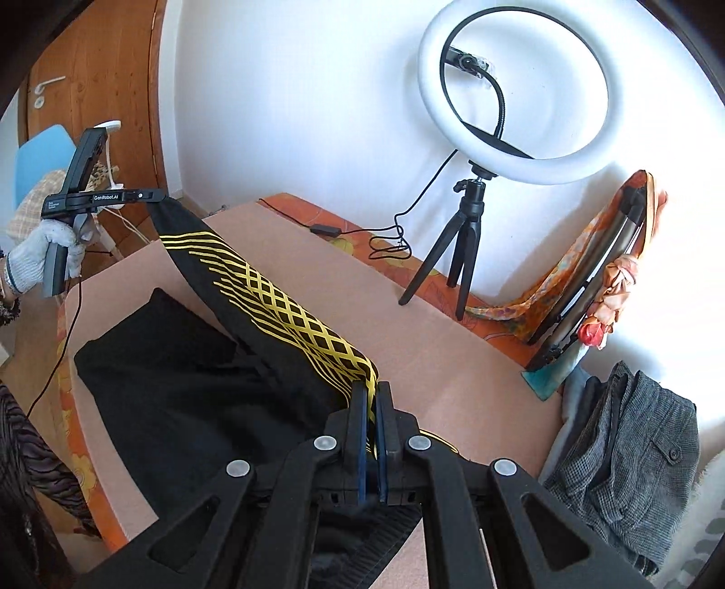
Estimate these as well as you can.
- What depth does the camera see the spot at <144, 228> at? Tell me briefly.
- Estimated at 114.1 cm.
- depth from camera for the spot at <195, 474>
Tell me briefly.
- Roughly 19.1 cm from the viewpoint.
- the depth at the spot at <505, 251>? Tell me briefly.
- Roughly 39.4 cm.
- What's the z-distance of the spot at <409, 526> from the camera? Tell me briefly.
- Somewhere near 19.8 cm.
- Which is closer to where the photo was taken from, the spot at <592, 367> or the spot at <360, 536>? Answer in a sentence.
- The spot at <360, 536> is nearer.
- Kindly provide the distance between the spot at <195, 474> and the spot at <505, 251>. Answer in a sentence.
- I'd say 49.4 cm.
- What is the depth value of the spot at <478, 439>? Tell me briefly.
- Around 28.2 cm.
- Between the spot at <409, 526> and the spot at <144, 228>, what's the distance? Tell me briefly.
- Around 172.2 cm, point to point.
